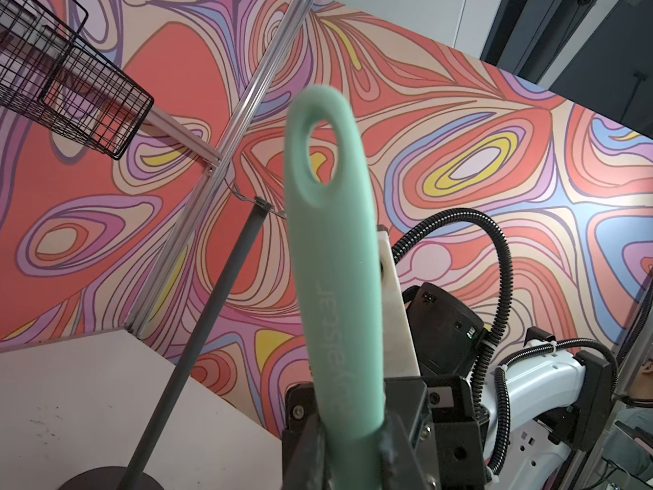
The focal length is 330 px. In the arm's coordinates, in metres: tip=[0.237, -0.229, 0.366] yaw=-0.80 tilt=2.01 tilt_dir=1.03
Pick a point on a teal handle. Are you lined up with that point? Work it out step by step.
Teal handle: at (347, 214)
Spot straight below the gripper: below the picture
Offset right in the picture ~ -0.027 m
Offset up in the picture ~ -0.032 m (measured parallel to the ground, though from here the point appears above the landing spot)
Picture right, in the arm's axes = (cos(yaw), sin(yaw)) = (cos(-0.80), sin(-0.80)) = (0.697, -0.717)
Picture up, in the arm's axes = (-sin(yaw), cos(yaw)) = (0.717, 0.697)
Move = offset right * picture right + offset up * picture up = -0.027 * (0.697, -0.717) + (-0.032) * (0.717, 0.697) = (-0.042, -0.003) m
Goal = tip + move = (0.237, -0.229) + (-0.042, -0.003) = (0.195, -0.232) m
Distance to move = sqrt((-0.042)**2 + (-0.003)**2) = 0.042 m
Lined up (within 0.02 m)? 0.042 >= 0.02, so no
